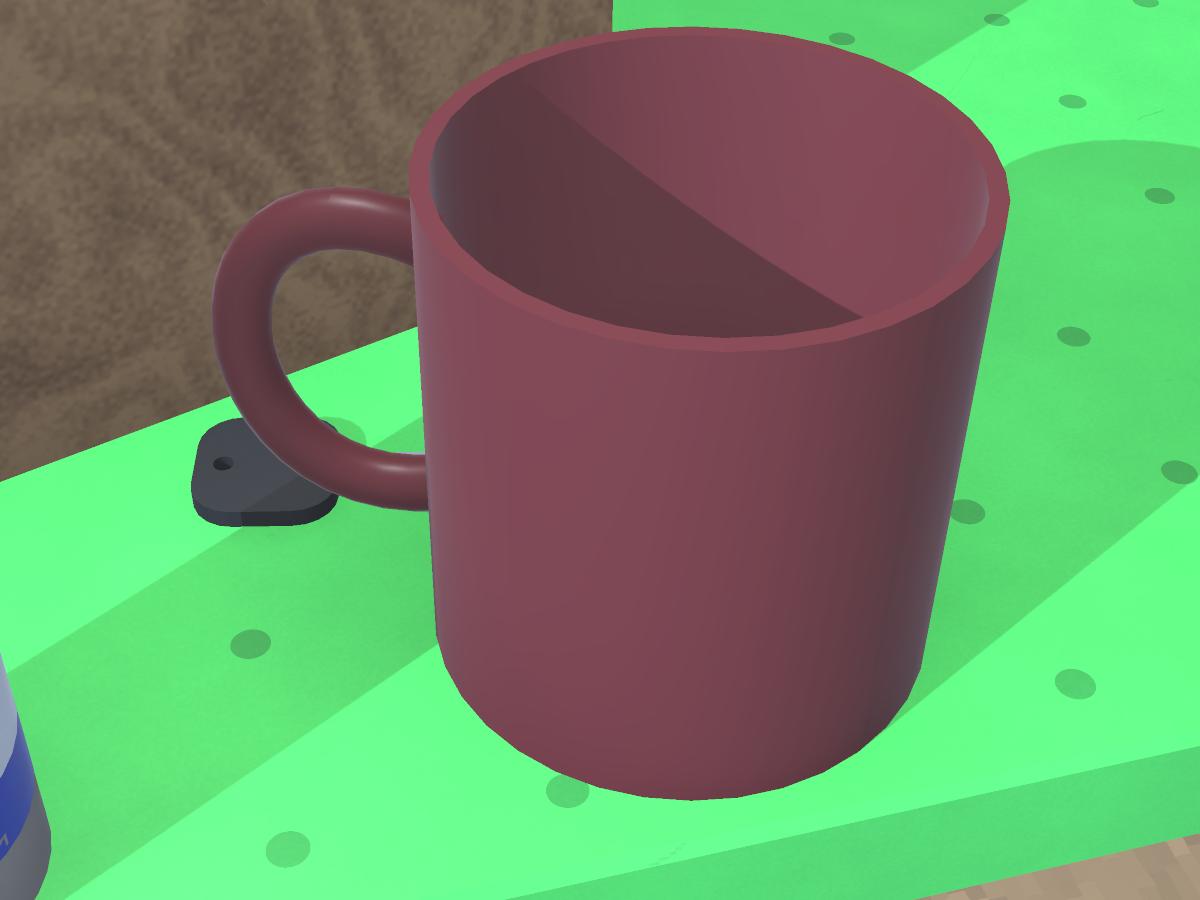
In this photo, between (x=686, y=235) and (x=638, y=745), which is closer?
(x=638, y=745)

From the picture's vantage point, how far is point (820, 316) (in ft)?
1.07

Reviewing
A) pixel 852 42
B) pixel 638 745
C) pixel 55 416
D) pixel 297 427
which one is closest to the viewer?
pixel 638 745

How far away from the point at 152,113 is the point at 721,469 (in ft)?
0.45

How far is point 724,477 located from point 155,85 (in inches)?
5.40

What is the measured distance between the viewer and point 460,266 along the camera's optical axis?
0.816ft

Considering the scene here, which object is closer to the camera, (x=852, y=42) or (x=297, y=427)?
(x=297, y=427)

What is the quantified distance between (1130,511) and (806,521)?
117 millimetres

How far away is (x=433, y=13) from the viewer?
1.137ft

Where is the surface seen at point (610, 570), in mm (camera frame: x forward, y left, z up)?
(264, -2, -17)

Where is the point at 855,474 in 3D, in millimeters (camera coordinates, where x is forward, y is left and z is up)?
(256, -36, -3)

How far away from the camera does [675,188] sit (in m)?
0.32

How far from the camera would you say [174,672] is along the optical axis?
1.030 ft

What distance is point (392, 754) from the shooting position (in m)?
0.30

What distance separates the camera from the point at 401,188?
366 mm

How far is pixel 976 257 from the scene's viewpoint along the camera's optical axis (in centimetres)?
25.2

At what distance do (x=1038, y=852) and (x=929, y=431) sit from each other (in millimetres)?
94
